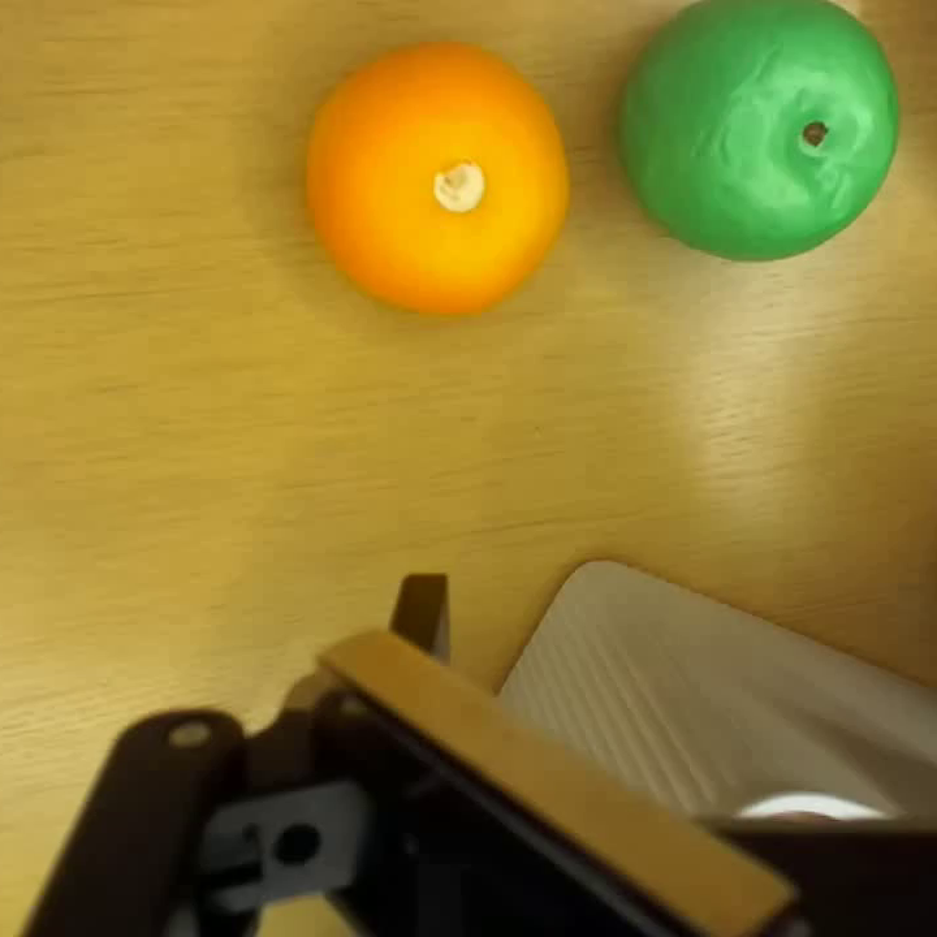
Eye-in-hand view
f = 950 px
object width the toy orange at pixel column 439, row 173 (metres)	0.074
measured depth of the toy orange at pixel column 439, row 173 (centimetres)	26.0
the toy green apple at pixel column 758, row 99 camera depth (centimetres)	25.7
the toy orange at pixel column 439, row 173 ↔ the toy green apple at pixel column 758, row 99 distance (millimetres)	88
